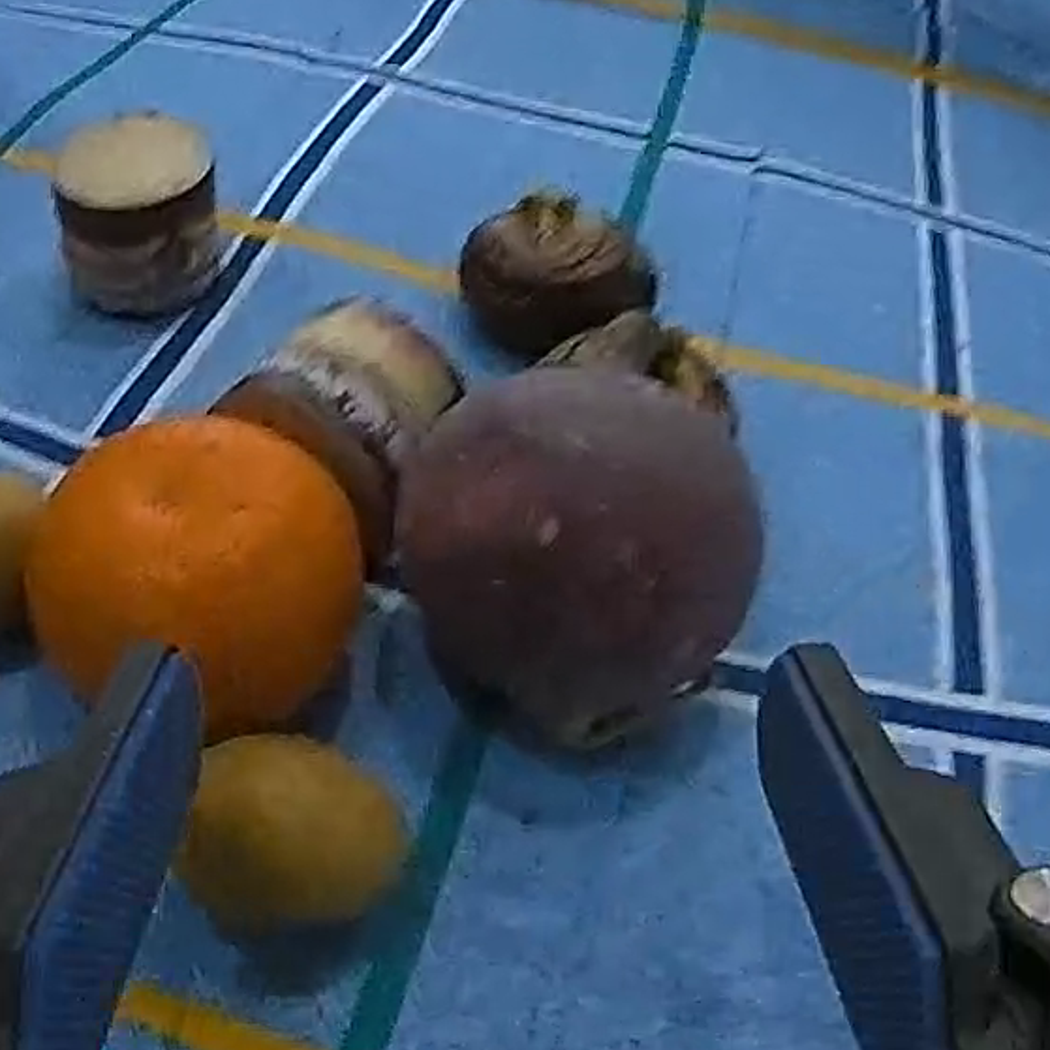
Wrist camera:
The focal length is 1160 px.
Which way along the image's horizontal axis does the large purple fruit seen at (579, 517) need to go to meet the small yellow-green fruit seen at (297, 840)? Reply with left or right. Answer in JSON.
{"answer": "left"}
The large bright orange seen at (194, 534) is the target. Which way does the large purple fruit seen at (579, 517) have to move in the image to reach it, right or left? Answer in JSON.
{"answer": "left"}
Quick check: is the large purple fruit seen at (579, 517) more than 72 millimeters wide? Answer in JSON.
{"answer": false}
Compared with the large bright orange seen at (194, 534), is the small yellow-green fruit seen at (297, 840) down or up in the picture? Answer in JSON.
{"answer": "down"}
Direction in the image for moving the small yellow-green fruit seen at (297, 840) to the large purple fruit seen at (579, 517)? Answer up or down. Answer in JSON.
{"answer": "up"}
